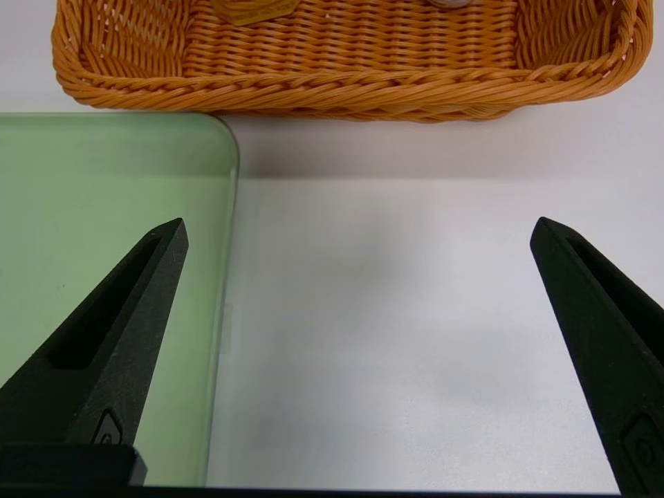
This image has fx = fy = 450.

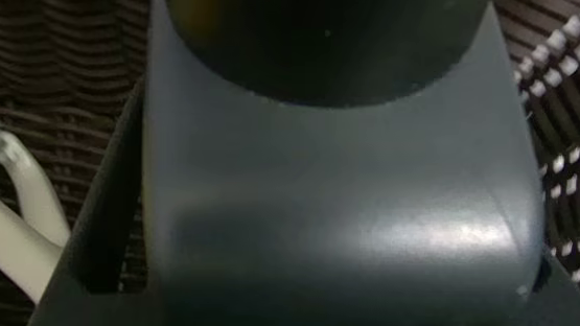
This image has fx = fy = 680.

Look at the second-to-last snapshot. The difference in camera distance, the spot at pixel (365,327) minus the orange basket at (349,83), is 6.1 centimetres.
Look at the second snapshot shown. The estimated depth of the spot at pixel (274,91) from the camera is 6.6 centimetres.
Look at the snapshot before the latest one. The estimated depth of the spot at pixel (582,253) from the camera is 10.1 centimetres.
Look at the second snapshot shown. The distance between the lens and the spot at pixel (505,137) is 6.9 centimetres.
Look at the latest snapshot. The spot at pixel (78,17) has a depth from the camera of 18.3 centimetres.
